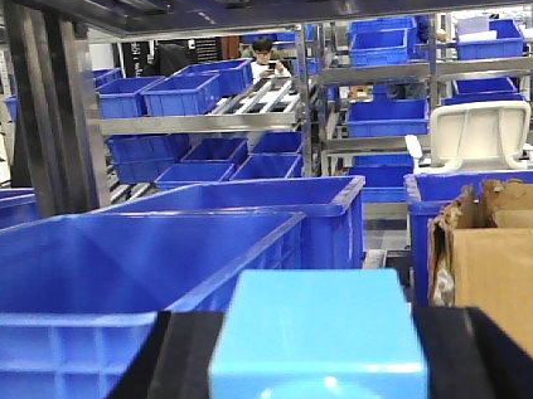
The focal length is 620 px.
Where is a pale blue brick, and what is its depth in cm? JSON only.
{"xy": [318, 345], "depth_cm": 9.1}
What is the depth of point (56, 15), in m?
0.934
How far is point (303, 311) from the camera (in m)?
0.101
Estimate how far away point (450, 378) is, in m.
0.094
